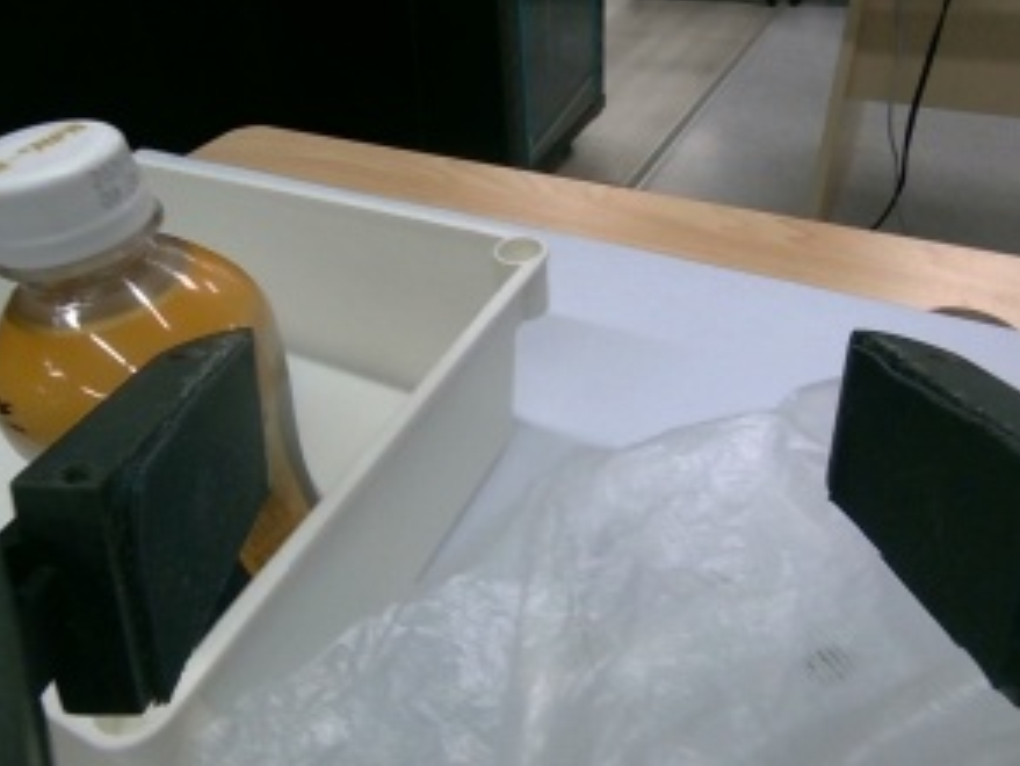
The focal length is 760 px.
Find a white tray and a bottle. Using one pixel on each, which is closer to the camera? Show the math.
White tray: at (402, 287), depth ~ 30.5 cm
Bottle: at (127, 290), depth ~ 14.4 cm
Depths: 14.4 < 30.5
Closer to the camera: bottle
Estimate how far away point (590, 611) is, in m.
0.157
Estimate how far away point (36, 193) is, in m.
0.128
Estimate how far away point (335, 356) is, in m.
0.345
